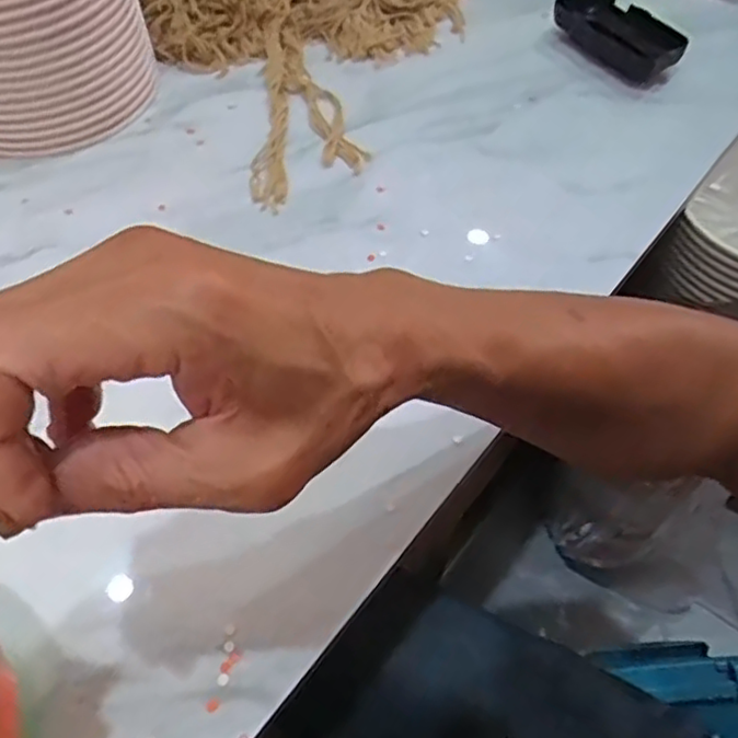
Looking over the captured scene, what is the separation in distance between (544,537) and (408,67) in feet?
2.088

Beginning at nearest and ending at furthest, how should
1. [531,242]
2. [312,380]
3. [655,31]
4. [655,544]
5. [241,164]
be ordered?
1. [312,380]
2. [531,242]
3. [241,164]
4. [655,31]
5. [655,544]

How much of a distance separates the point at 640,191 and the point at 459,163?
12.7 centimetres

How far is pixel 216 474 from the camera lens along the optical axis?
18.4 centimetres

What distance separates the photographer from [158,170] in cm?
50.8

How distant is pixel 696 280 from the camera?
52.8 cm

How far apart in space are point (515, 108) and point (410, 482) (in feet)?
1.078

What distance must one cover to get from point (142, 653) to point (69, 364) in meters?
0.210

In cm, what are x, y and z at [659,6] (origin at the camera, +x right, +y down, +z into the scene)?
(27.7, -34.6, 67.7)

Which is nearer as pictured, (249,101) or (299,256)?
(299,256)

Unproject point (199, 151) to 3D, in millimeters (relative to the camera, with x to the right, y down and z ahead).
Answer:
(-125, -161, 522)

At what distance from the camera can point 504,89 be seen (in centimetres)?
55.7

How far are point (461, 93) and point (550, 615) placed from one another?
2.256 ft

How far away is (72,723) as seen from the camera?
0.302 meters

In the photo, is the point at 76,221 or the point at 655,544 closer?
the point at 76,221

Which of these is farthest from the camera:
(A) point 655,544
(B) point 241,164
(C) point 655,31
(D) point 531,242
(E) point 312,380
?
(A) point 655,544

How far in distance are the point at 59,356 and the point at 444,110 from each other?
1.487 ft

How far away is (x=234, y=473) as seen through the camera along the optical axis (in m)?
0.185

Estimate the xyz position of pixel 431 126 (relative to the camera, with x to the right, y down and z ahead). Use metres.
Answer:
(0.048, -0.183, 0.535)

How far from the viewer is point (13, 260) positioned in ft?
1.529

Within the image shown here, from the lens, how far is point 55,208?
48.8 cm

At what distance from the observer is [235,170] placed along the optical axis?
50.7 cm

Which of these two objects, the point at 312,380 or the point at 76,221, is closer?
the point at 312,380
